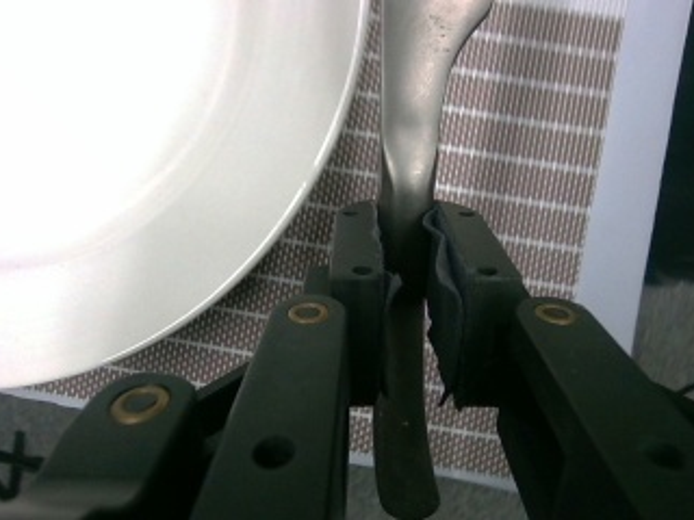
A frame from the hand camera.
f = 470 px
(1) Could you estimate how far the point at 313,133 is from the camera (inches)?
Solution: 5.0 in.
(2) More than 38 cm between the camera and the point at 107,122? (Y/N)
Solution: N.
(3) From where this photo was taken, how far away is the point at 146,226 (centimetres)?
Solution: 14.5 cm.
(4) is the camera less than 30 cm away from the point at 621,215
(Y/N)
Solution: Y.
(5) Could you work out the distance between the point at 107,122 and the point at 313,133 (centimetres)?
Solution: 7.5 cm.
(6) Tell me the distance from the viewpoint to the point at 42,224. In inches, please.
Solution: 6.0 in.
